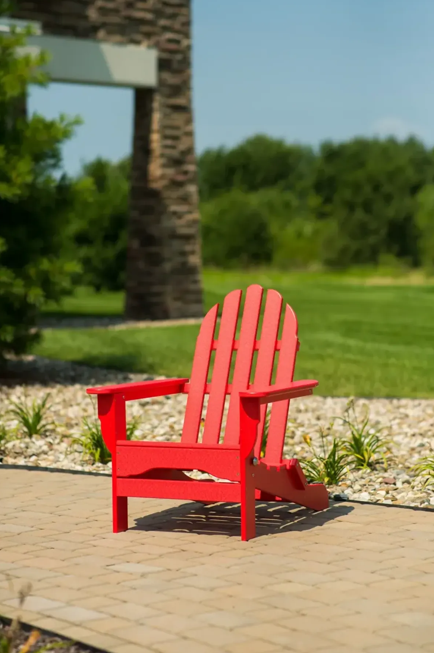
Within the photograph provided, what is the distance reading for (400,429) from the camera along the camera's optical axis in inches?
291

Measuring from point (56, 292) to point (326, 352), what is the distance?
4.14m

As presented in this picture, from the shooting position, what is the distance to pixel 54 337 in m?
14.6

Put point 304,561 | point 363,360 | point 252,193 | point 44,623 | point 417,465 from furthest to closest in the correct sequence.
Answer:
point 252,193 → point 363,360 → point 417,465 → point 304,561 → point 44,623

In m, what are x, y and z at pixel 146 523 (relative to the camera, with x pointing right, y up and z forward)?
(-0.34, -0.94, 4.77)

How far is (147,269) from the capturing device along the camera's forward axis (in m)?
16.0

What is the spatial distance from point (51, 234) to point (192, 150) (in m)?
6.52

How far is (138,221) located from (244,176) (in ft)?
145

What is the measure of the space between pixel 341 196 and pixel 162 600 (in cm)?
4615

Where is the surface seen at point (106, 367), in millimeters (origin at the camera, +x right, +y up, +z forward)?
(-1253, -463, 11344)

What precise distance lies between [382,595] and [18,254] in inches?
267

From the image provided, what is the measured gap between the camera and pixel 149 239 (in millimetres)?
15915

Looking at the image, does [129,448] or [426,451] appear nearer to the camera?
[129,448]

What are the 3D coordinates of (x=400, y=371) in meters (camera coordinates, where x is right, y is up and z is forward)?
(2.00, -0.49, 10.84)

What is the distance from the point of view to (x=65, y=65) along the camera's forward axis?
1429cm

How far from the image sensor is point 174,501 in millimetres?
5261

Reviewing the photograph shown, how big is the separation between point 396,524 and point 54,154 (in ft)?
20.4

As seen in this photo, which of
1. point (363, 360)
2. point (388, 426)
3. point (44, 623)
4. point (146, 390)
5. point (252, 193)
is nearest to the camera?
point (44, 623)

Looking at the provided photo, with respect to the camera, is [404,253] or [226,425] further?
[404,253]

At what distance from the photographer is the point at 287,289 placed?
25.1m

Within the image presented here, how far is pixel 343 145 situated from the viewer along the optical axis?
53.3 m

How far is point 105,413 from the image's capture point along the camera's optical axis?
4676mm
